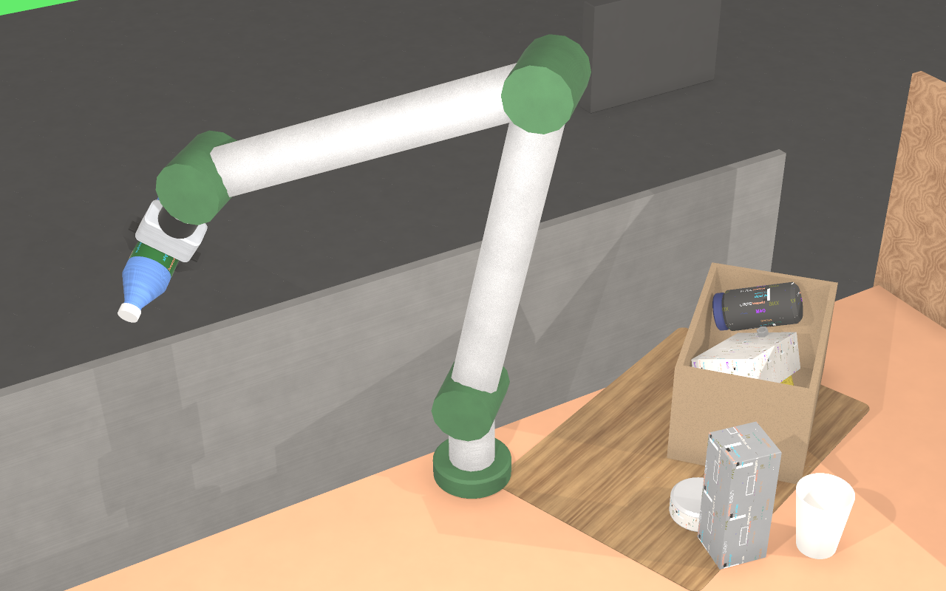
Tell me how far it is between the cup @ 822,513 and the point at 838,527. (Unit: m)

0.04

If I drew a straight line from the jar @ 757,306 to the point at 689,444, how long would it be, in m?

0.25

Please determine how far apart the box @ 738,494 and the point at 522,169 are. (Unit: m)

0.52

I need to know which is nearer the camera, the jar @ 757,306 or the cup @ 822,513.

cup

